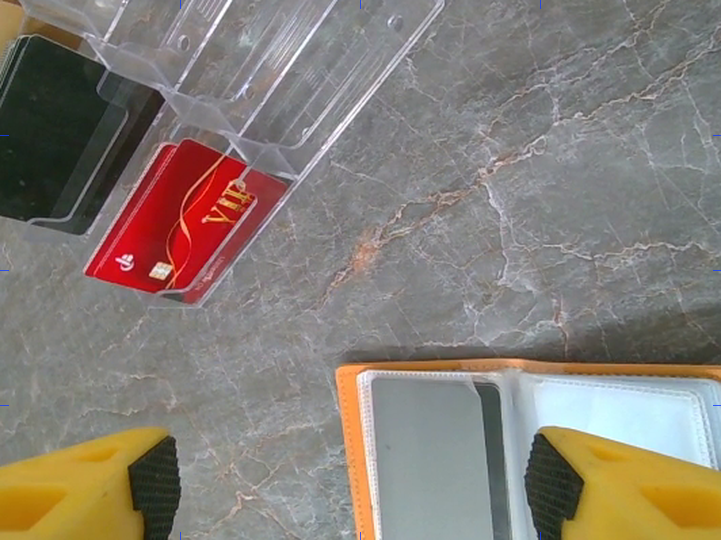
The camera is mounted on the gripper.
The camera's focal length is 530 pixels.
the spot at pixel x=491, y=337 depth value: 20.7 cm.
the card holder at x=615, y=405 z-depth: 17.1 cm.
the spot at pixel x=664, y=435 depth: 16.3 cm.
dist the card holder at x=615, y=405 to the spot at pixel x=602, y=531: 11.4 cm.
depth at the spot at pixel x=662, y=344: 17.7 cm.
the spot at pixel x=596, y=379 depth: 17.7 cm.
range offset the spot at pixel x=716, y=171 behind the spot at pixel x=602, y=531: 9.6 cm.
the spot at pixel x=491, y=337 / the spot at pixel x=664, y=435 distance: 6.5 cm.
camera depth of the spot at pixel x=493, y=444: 19.8 cm.
